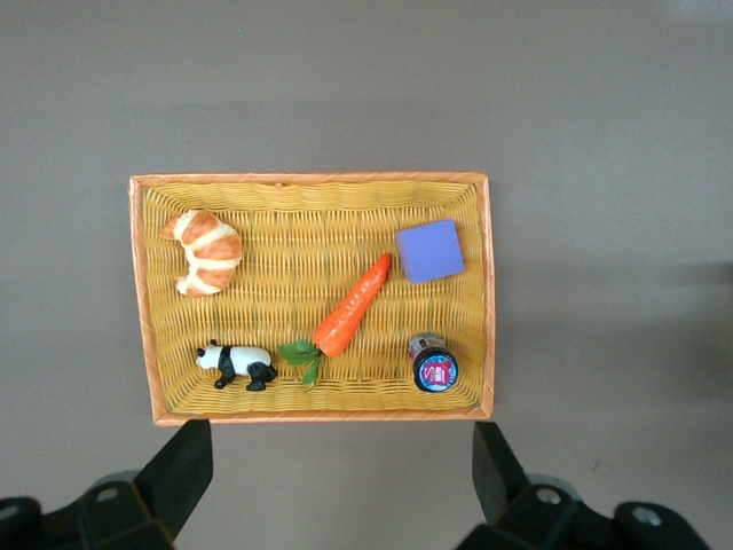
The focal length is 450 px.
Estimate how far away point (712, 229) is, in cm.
56.7
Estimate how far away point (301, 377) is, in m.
0.559
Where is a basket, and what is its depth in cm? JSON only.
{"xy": [314, 229], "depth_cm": 54.5}
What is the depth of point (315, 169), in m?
0.542
